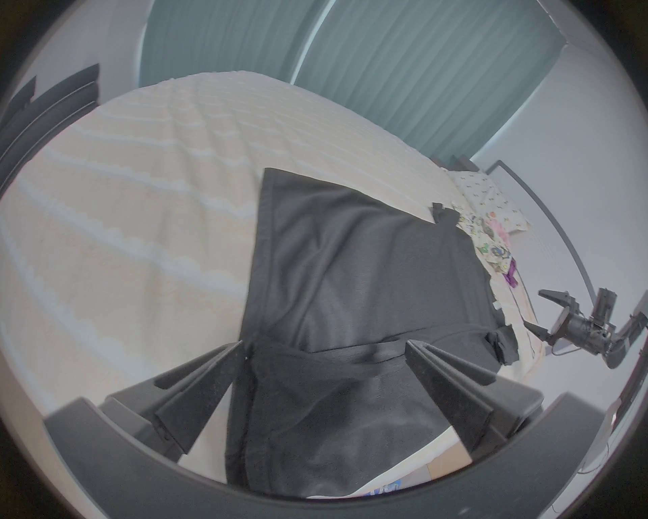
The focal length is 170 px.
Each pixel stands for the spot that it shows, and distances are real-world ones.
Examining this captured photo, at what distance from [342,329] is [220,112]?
0.44 m

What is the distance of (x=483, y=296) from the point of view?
1.087 ft

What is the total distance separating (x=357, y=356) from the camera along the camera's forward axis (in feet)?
0.42

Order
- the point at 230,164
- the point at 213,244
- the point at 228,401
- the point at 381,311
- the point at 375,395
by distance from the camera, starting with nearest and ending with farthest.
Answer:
the point at 228,401 < the point at 375,395 < the point at 213,244 < the point at 381,311 < the point at 230,164

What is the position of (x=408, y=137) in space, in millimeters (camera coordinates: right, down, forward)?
(779, -1108, 1297)

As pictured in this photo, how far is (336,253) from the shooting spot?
17.5 centimetres

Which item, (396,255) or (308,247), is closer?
(308,247)

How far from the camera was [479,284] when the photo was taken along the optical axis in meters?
0.35

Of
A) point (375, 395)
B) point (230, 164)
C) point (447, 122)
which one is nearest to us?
point (375, 395)

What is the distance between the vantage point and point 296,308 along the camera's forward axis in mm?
126

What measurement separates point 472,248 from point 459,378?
525 millimetres

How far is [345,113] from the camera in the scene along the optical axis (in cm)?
73.8

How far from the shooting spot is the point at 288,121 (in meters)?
0.35

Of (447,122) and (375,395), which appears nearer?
(375,395)

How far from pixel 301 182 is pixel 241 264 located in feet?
0.42

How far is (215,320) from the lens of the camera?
0.11 meters

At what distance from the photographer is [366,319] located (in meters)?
0.15

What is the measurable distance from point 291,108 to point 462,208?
0.78 metres

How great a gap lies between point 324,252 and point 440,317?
18.3 cm

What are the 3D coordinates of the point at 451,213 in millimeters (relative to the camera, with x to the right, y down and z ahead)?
(376, -136, 437)

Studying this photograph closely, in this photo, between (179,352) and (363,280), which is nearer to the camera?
(179,352)

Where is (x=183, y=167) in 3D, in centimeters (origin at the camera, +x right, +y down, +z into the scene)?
(-16.5, -10.9, 15.9)

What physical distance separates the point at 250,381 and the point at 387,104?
5.731ft
